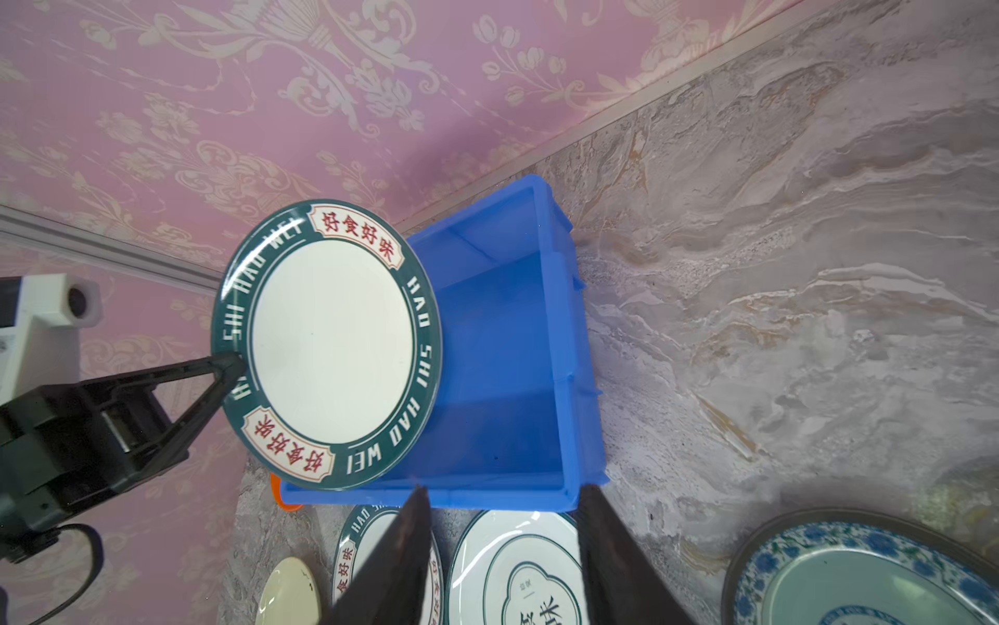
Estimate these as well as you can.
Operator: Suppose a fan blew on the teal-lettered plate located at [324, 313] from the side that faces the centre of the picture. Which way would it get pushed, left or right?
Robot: Left.
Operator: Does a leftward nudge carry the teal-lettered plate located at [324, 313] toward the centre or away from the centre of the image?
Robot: Away from the centre.
